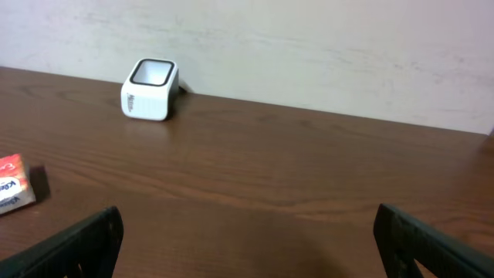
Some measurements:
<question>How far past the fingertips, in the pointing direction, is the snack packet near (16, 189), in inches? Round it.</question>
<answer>6 inches from the fingertips.</answer>
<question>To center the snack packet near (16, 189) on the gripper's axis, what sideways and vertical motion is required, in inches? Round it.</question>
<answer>Move the gripper 10 inches left and 4 inches down.</answer>
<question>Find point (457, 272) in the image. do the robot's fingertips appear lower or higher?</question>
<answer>In the image, the robot's fingertips appear higher than point (457, 272).</answer>
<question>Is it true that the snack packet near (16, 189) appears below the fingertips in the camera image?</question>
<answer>No.</answer>
